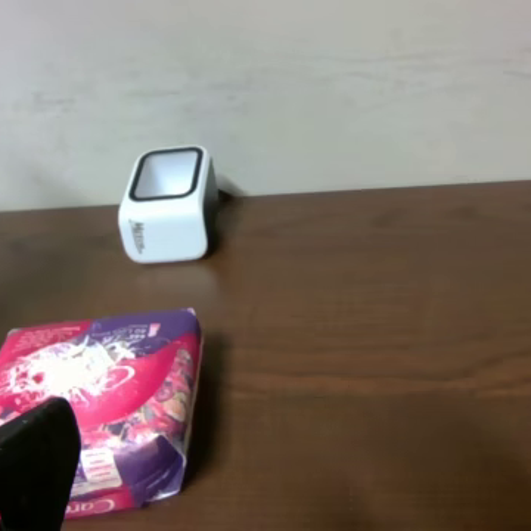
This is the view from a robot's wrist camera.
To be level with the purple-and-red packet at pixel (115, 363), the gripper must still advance 15.4 centimeters.
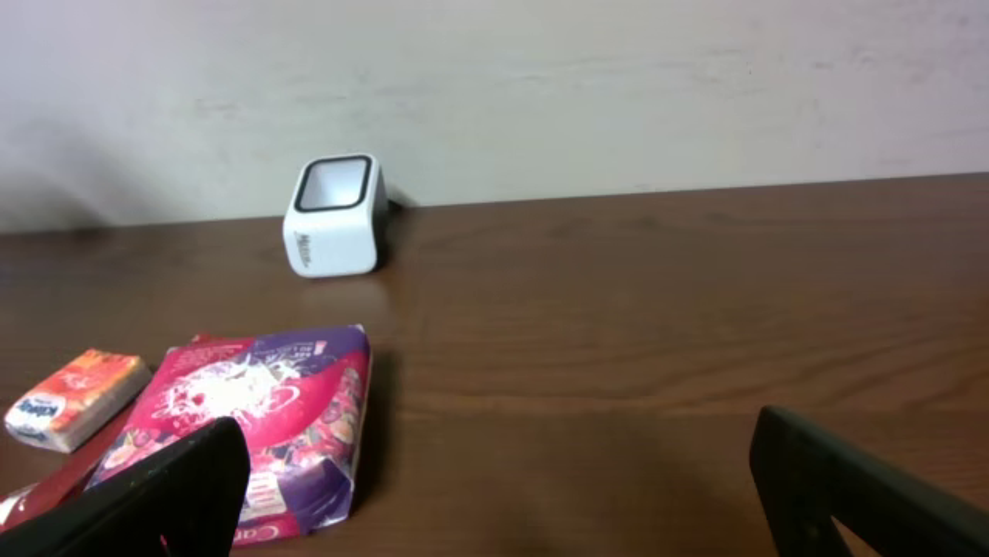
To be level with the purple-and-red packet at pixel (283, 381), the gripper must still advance 15.4 centimeters.
